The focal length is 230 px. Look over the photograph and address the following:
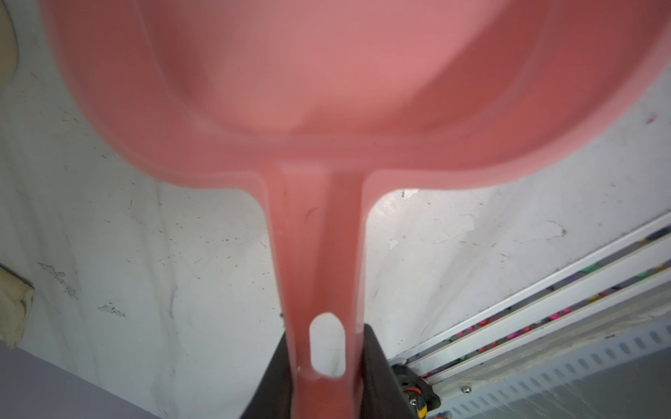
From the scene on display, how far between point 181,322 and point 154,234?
104mm

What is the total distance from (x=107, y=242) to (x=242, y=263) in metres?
0.12

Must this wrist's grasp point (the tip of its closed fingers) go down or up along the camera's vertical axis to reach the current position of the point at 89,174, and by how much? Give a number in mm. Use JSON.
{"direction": "up", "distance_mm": 74}

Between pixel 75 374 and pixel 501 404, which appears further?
pixel 75 374

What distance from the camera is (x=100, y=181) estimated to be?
181 mm

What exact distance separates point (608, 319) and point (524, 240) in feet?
0.36

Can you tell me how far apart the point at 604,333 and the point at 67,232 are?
0.47 meters

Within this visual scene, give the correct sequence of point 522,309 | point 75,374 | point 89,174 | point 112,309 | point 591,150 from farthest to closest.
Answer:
1. point 75,374
2. point 112,309
3. point 522,309
4. point 89,174
5. point 591,150

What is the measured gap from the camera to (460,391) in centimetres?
24.9

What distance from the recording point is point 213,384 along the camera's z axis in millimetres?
295

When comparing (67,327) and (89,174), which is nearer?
(89,174)

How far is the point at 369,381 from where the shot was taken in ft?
0.22

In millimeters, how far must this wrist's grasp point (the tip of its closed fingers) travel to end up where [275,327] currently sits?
164

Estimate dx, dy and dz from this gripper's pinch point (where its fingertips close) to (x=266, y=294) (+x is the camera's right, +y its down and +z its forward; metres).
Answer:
(-0.057, 0.024, 0.123)

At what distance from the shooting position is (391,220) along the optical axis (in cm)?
17.2

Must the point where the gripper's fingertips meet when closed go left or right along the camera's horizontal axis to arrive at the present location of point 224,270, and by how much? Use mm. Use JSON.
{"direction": "left", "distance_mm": 92}

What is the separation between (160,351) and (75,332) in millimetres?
102

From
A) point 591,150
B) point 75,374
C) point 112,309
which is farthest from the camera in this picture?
point 75,374

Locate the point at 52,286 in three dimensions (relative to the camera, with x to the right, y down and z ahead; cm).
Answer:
(-28.6, 7.7, 24.2)

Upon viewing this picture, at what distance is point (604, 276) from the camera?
179 millimetres

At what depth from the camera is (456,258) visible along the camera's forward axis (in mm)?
181

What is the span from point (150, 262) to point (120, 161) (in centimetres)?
8.8

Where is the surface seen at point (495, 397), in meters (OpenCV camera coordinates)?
(0.177, 0.189, 0.250)

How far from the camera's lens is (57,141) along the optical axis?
0.17m

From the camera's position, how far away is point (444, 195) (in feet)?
0.53

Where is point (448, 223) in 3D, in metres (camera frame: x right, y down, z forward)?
(0.086, 0.011, 0.169)

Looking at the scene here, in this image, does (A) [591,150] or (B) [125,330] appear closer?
(A) [591,150]
